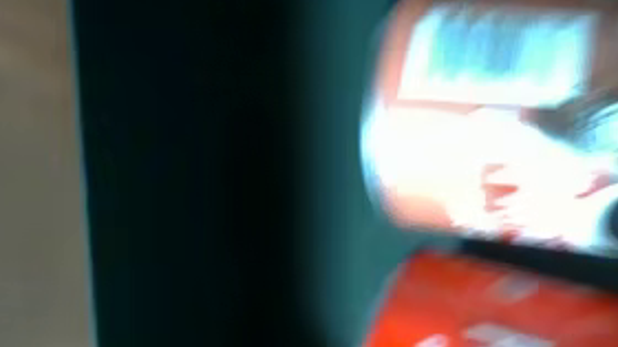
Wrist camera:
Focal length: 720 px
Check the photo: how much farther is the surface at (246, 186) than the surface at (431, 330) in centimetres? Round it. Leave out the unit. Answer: 8
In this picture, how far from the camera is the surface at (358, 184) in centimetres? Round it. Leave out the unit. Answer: 24
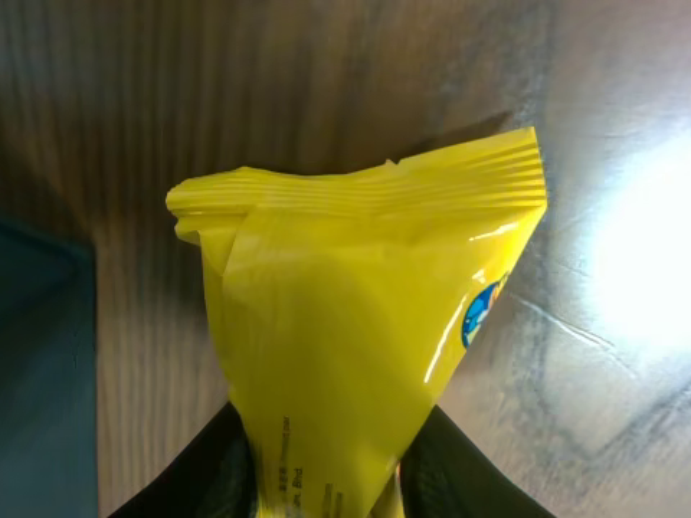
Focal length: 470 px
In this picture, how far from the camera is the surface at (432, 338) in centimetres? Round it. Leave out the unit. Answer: 7
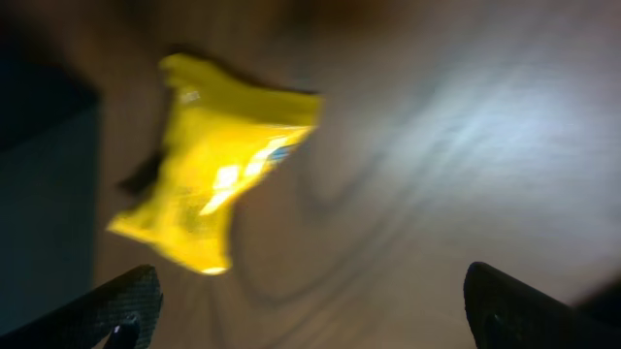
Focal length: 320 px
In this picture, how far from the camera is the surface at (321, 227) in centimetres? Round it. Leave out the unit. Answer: 18
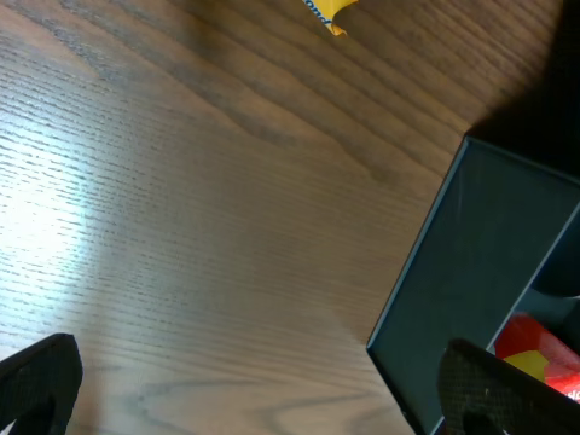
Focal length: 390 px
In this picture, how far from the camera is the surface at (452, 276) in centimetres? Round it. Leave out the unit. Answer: 25
